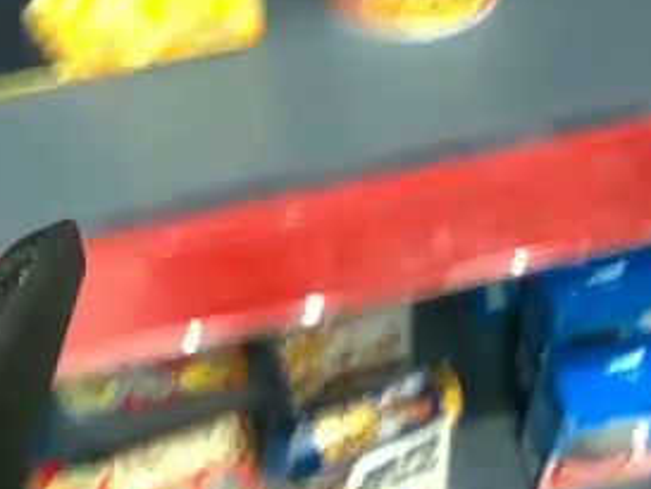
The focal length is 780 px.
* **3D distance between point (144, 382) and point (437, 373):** 0.27 m
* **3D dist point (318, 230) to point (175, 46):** 0.09 m
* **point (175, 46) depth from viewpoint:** 0.28 m
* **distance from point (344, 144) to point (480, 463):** 0.44 m
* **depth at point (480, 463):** 0.61 m
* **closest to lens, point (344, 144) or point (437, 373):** point (344, 144)
